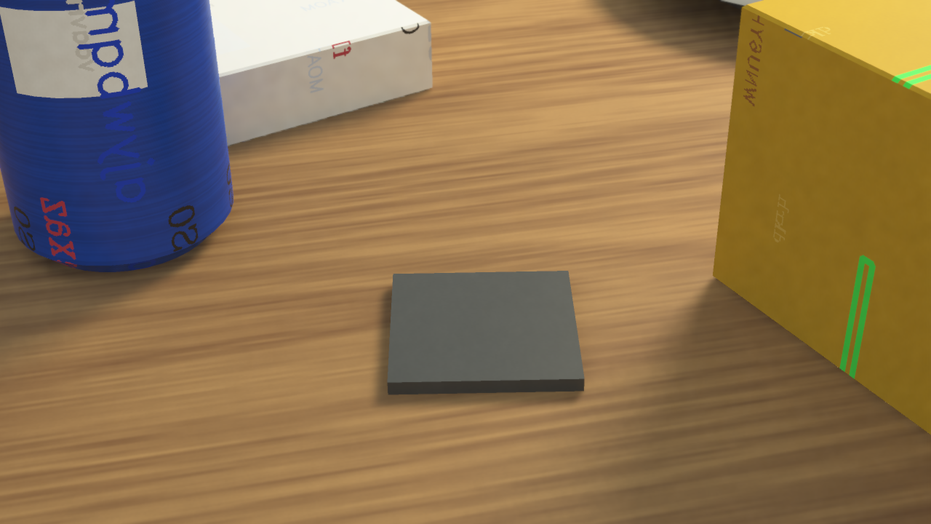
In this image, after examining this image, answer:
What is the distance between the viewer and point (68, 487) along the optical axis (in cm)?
29.4

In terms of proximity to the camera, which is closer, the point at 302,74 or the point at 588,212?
the point at 588,212

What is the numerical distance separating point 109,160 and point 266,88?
9.3 cm

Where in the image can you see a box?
[314,60]

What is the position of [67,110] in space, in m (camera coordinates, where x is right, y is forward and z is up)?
(-0.100, 0.333, 0.038)

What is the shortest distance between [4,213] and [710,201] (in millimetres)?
211

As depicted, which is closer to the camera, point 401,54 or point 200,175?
point 200,175

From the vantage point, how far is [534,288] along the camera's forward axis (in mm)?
351

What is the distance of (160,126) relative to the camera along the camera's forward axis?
1.127 feet

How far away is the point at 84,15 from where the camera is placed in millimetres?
320

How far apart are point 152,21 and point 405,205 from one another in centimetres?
9.9

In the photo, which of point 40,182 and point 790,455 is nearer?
point 790,455

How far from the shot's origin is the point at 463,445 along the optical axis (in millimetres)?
304

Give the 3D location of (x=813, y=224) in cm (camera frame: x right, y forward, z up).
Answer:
(8.4, 31.9, 0.9)

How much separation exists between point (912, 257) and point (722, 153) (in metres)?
0.13

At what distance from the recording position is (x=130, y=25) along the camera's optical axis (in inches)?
12.83

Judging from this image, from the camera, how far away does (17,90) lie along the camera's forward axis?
333 mm

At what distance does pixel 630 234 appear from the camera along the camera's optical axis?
0.38 m
